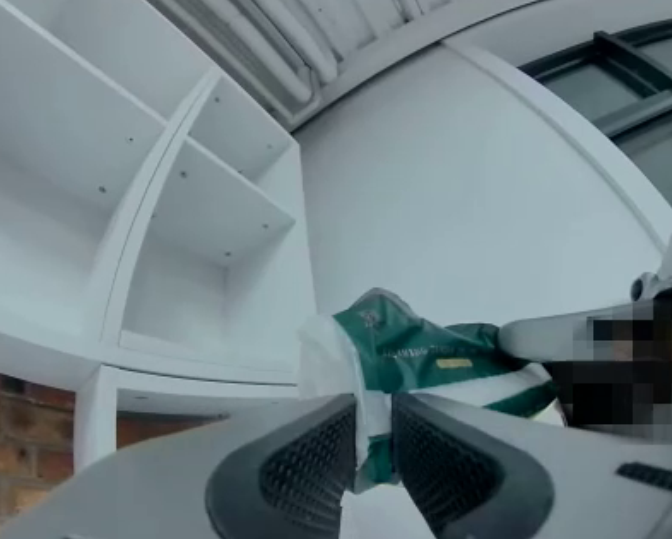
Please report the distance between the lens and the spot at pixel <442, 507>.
70 millimeters
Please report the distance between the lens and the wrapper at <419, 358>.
125 millimeters
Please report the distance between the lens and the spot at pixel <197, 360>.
241 millimeters
